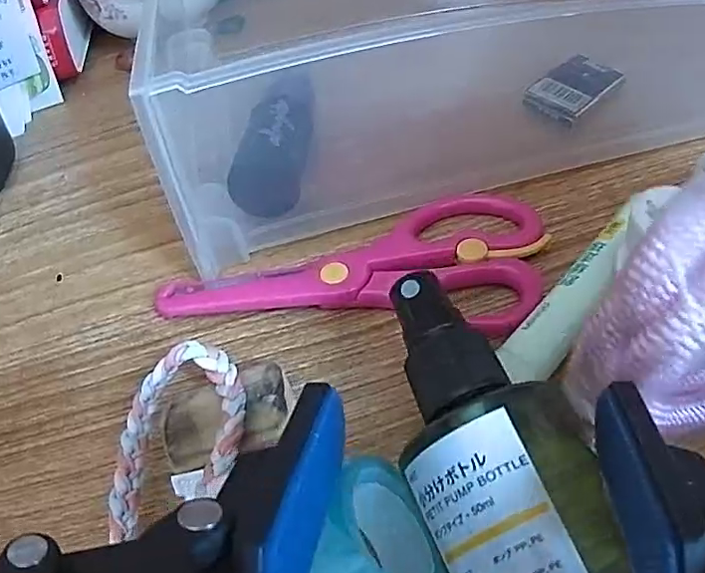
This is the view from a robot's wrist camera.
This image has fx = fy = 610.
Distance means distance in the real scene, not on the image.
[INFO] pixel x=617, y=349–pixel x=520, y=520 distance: 2 inches
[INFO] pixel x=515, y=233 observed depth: 8 inches
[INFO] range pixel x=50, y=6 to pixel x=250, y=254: 8 inches
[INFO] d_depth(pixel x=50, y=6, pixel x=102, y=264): 2 inches
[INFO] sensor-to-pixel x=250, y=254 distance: 9 inches
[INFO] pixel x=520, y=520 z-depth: 4 inches
